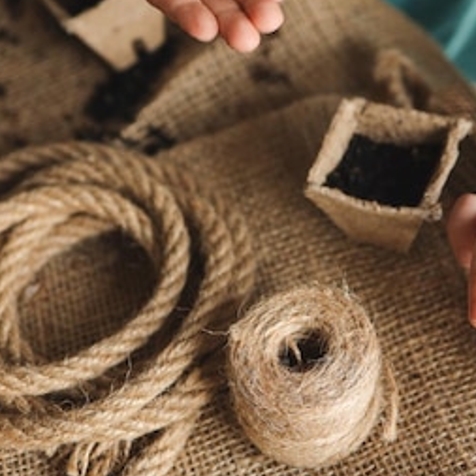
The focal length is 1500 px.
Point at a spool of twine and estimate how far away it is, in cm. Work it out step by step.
Location: (309, 377)
Opposite edges: (277, 294), (341, 458)
Size in pixels = sqrt((341 - 277)**2 + (458 - 294)**2) = 176 px
True size ~ 8.3 cm
Depth = focal length * true size / size in pixels = 1500 * 8.3 / 176 = 70.7 cm
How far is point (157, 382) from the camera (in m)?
0.745
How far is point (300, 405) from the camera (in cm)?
69.5
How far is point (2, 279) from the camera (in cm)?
78.8
